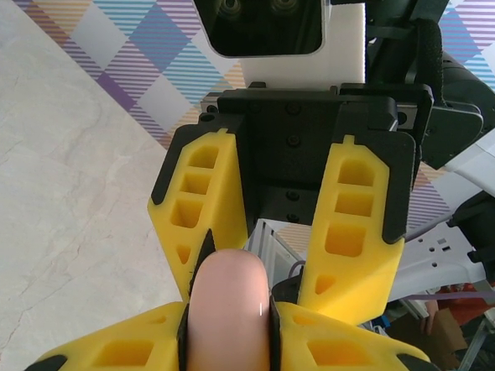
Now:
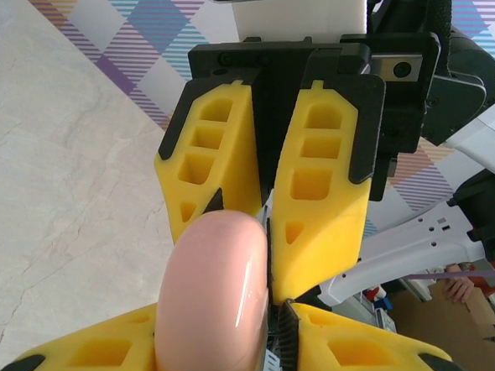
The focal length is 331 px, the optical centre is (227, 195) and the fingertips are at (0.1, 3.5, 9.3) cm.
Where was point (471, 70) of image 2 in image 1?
[467, 98]
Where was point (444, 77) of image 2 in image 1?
[440, 107]
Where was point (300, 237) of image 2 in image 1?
[330, 290]
